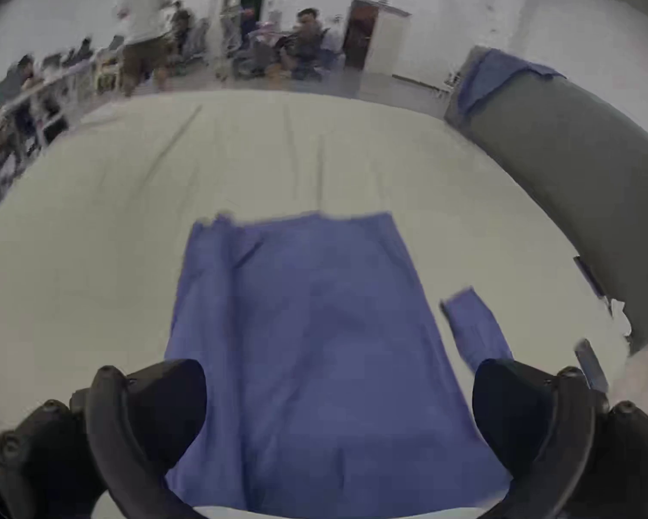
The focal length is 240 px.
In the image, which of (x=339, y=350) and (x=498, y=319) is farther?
(x=498, y=319)

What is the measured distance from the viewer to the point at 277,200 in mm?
456

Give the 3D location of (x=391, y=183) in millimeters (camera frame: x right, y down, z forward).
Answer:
(166, -186, 564)

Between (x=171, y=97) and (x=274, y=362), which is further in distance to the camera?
(x=171, y=97)

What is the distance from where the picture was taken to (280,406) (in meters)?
0.239

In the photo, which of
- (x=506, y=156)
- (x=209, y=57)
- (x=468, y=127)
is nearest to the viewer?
(x=506, y=156)

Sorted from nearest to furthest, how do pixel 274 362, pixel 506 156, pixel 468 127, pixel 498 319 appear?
pixel 274 362
pixel 498 319
pixel 506 156
pixel 468 127

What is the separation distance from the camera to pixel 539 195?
2.205ft

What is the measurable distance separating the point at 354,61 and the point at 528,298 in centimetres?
732.3

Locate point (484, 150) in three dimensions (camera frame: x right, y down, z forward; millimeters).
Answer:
(767, -512, 922)

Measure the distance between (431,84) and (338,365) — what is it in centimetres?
838.1

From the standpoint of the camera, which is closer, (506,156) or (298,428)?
(298,428)

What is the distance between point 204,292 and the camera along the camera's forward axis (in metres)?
0.311

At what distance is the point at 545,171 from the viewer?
629 mm

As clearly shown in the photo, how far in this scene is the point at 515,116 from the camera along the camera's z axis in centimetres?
69.6

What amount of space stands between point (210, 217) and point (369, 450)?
422 mm

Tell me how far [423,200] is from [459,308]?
29.0 centimetres

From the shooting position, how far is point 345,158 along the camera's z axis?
1.976 ft

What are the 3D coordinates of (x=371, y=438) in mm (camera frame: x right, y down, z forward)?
(50, 203, 226)

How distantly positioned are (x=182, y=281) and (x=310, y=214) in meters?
0.248

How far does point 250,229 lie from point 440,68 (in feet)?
27.250

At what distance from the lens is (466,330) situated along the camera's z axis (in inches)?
12.95

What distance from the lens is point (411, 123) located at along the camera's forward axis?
3.123 ft
